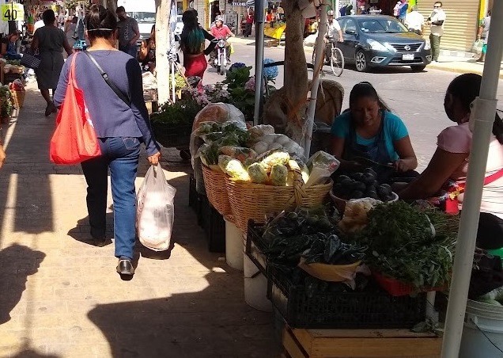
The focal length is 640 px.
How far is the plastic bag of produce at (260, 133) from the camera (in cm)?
467.6
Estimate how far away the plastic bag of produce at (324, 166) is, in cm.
417.2
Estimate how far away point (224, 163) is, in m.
4.242
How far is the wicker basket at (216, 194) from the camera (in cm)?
451.2
